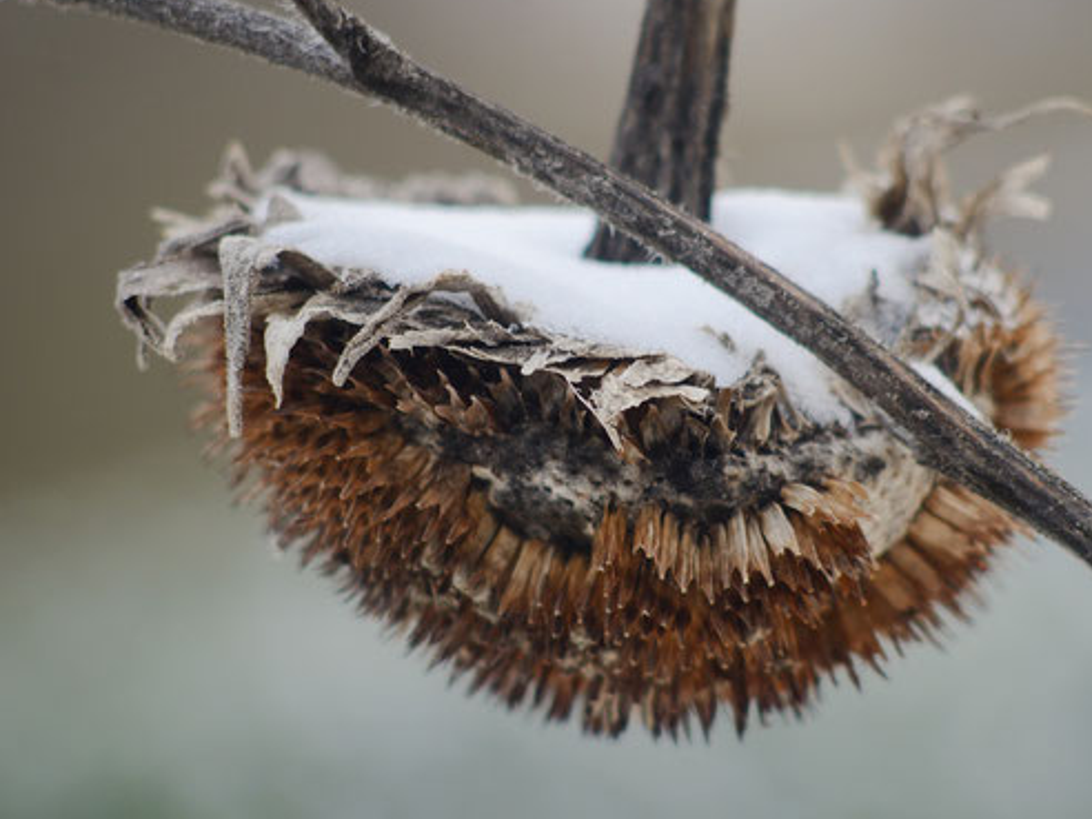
Query: From end to end, how long is the brown dried husk at (587, 473)? Roughly is fine.
Result: 100 mm
